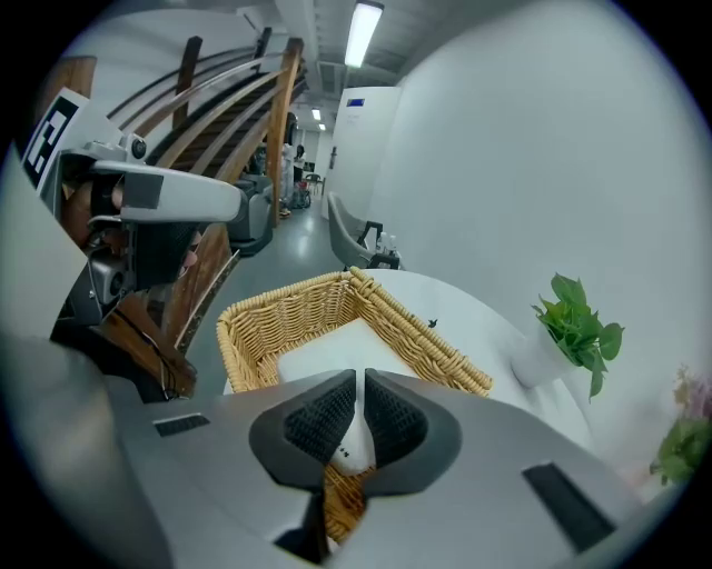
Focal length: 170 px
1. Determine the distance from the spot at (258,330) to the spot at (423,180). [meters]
I'd say 1.212 m.
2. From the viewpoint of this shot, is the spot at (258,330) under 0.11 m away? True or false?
False
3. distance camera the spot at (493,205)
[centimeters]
I'd say 49.1 cm.
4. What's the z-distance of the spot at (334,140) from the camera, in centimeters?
The depth is 206.7 cm.
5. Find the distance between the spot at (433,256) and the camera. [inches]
Around 33.3 in.
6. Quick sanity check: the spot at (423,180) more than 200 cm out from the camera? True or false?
False
